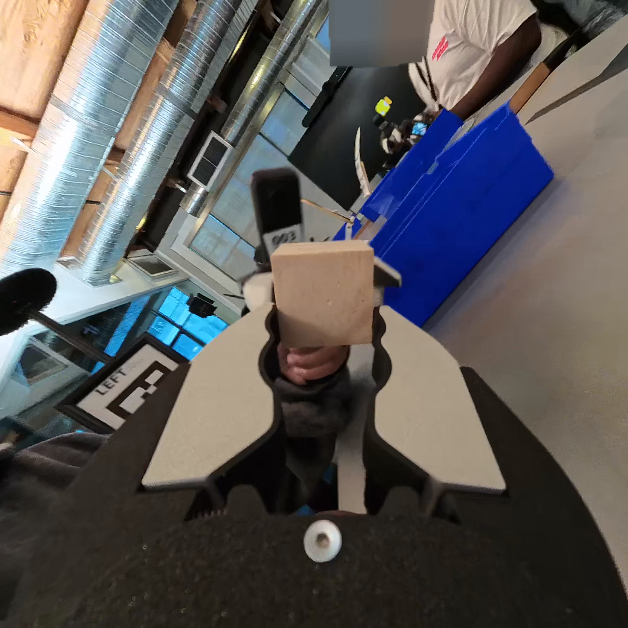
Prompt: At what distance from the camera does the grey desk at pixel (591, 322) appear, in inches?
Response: 8 in

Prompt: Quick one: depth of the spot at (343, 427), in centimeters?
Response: 39 cm

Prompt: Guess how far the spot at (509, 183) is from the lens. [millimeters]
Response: 354 mm

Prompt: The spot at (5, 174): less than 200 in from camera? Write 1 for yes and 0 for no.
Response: 1

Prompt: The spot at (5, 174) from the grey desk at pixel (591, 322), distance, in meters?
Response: 4.05 m

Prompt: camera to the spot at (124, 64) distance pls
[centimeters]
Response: 240 cm

